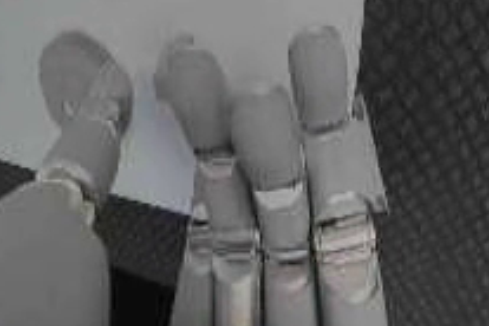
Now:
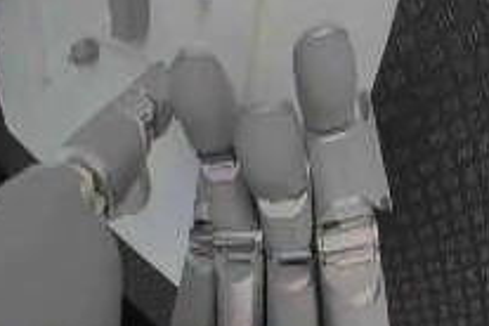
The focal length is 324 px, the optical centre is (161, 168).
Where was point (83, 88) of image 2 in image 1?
[18, 15]
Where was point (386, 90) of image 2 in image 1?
out of view
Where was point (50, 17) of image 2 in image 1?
out of view
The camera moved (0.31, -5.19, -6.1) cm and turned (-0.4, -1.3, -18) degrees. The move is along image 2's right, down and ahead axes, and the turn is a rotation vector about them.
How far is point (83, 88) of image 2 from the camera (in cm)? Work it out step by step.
In image 1: (18, 15)
Lens distortion: too large to triangulate
Depth by eye: about 24.5 cm
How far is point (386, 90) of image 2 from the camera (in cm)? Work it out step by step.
In image 1: out of view, so can't triangulate
Depth by eye: about 11.3 cm
